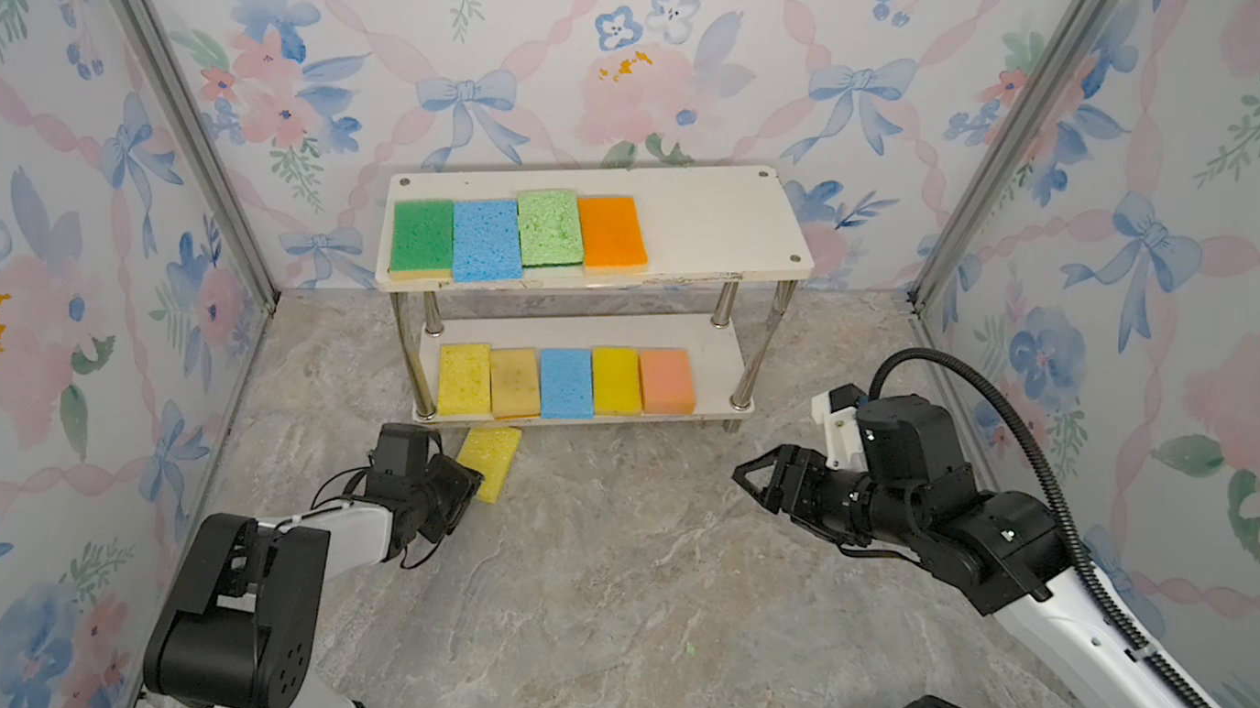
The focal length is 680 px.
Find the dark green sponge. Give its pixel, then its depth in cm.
(421, 241), 77.0 cm
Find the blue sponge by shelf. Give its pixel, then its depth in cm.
(487, 240), 78.2 cm
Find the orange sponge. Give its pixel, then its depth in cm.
(613, 241), 77.8 cm
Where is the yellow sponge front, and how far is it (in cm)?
(617, 386), 100.1 cm
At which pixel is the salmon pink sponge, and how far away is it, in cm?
(667, 376), 101.2 cm
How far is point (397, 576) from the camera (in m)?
0.902
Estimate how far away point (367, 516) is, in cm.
65.0
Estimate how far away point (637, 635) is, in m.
0.860
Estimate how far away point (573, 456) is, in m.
1.023
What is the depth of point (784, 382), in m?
1.112
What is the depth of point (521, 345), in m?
1.065
